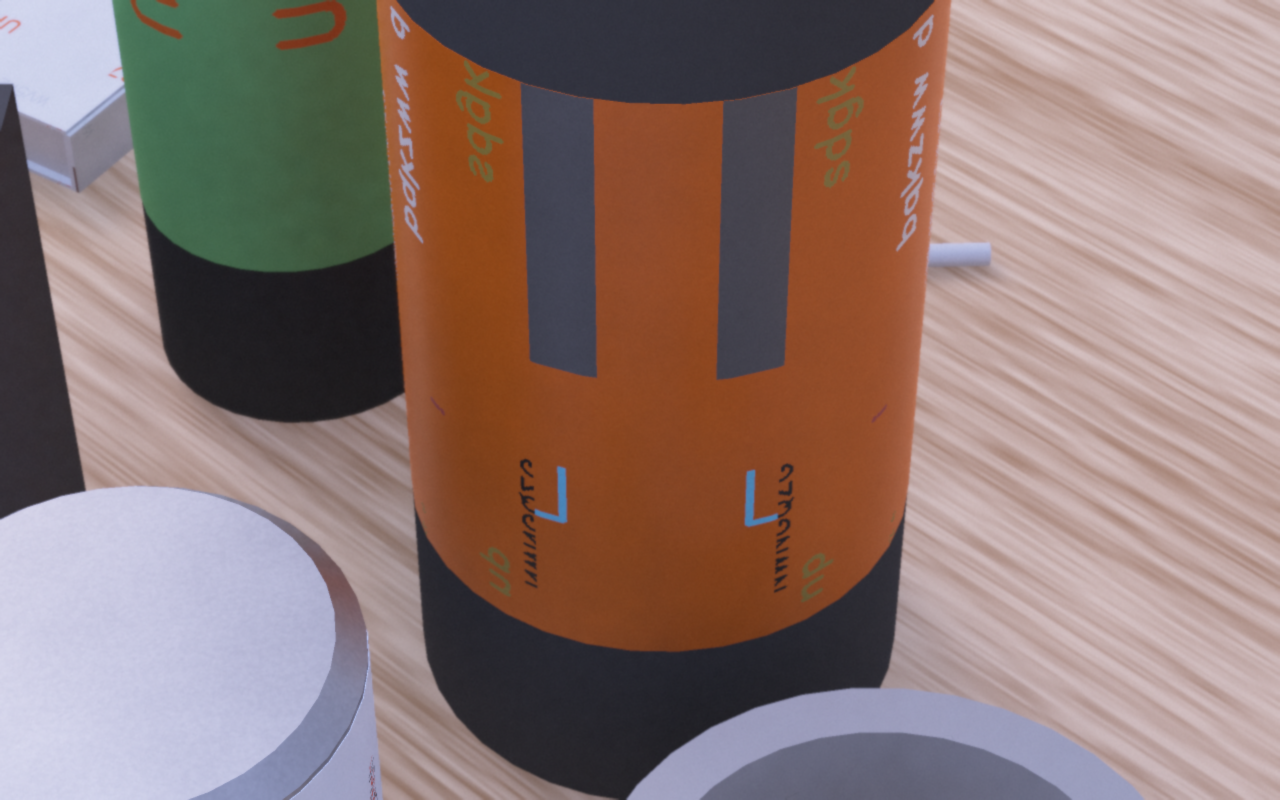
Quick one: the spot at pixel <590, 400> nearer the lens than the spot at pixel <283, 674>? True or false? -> False.
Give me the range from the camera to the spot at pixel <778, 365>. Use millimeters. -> 460
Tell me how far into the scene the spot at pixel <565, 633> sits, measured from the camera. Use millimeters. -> 502
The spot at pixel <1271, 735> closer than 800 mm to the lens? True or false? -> True.
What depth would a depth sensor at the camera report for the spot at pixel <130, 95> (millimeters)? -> 562
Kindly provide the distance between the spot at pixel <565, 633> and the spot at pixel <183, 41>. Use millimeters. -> 129
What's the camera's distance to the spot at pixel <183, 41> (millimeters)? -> 537
